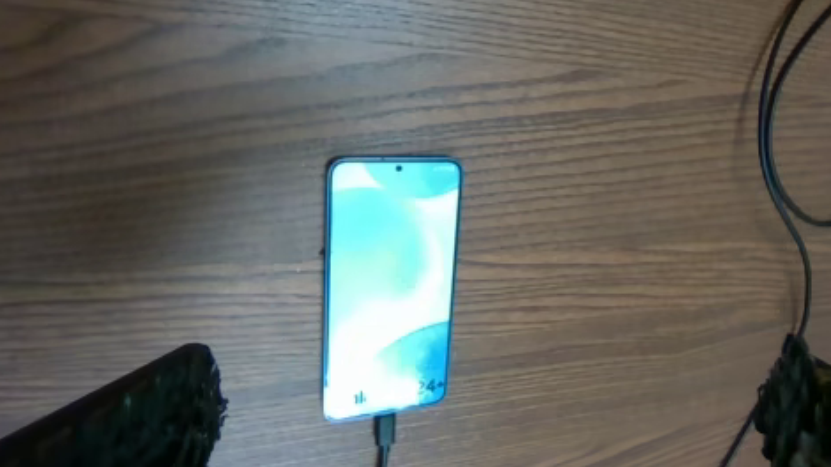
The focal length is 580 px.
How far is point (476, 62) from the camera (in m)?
0.330
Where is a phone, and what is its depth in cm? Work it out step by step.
Location: (391, 200)
Edge pixels: (324, 287), (453, 290)
Size in the image = √((453 − 324)² + (290 − 287)²) = 129 px
Actual size ≈ 7.5 cm
Distance from the camera = focal length × actual size ÷ size in the image = 580 × 7.5 ÷ 129 = 33.7 cm
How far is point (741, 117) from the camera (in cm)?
42.6
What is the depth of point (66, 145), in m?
0.258
